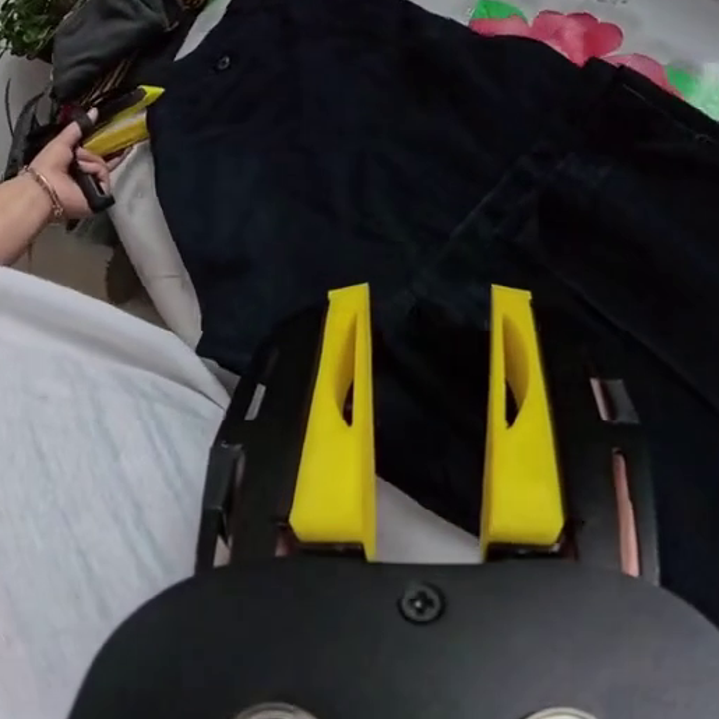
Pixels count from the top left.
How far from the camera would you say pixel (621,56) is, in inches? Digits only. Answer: 7.8
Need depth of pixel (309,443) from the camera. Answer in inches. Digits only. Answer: 3.1
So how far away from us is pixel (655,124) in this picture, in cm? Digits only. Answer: 15.8
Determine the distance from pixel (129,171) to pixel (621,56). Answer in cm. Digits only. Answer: 63.9
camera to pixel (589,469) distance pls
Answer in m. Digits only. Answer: 0.065
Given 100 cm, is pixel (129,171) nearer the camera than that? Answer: Yes
